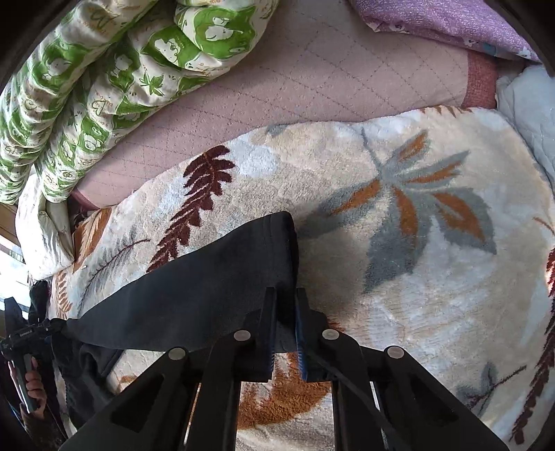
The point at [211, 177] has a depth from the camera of 8.5 in.
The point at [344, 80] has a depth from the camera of 6.3 in.
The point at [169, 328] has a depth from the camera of 6.0 in.
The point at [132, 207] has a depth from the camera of 10.0 in.
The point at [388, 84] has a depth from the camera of 6.1 in.
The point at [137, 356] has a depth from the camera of 6.4 in.
